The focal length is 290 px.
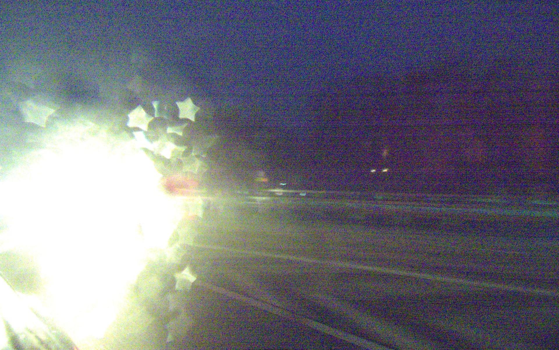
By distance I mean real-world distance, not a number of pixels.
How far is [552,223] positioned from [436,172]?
25.2 m

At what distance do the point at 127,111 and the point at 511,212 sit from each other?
79.1 metres

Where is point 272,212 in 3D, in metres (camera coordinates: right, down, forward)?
(-0.13, 2.19, 17.08)

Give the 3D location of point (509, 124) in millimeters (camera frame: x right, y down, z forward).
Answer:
(31681, -6564, 39323)

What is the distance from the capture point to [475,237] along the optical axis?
32.5 ft

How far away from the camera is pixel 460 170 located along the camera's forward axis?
32.6 metres

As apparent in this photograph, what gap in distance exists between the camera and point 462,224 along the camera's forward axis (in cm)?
1212

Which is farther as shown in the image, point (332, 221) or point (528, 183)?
point (528, 183)

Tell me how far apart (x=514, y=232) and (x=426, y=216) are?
3.01 m

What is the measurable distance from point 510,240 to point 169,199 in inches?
699

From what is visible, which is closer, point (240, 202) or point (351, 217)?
point (351, 217)

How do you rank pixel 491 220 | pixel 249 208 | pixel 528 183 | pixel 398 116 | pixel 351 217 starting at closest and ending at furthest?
pixel 491 220 < pixel 351 217 < pixel 249 208 < pixel 528 183 < pixel 398 116

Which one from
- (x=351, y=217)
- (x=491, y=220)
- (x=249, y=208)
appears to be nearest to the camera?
(x=491, y=220)

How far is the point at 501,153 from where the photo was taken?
40641 mm

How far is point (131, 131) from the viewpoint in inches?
3033

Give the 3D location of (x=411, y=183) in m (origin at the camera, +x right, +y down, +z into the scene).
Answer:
(16.19, 1.06, 34.55)

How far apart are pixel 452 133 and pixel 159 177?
47.9 meters

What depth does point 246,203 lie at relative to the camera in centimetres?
1653

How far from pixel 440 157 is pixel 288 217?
99.0ft

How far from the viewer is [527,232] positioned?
11.0 metres

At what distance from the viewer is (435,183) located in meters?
32.3

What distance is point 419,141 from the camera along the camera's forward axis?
126 feet

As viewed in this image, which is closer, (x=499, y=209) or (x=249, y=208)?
(x=499, y=209)
